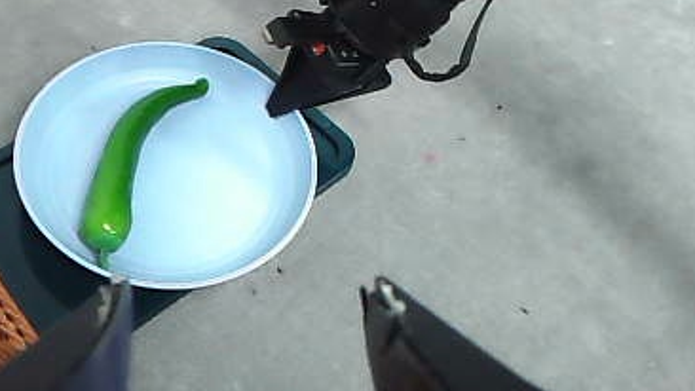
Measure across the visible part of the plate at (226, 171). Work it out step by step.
Actual span ≈ 20.6 cm
Opposite edges: (14, 165), (316, 165)
Span in pixels = 316 - 14 = 302 px
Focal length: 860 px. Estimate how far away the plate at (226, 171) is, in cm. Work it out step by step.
Distance from the camera = focal length * actual span / span in pixels = 860 * 20.6 / 302 = 58.7 cm
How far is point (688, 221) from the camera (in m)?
0.650
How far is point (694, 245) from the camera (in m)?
0.635
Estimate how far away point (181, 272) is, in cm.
55.4
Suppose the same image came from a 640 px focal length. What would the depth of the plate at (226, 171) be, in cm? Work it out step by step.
Distance from the camera = focal length * actual span / span in pixels = 640 * 20.6 / 302 = 43.7 cm
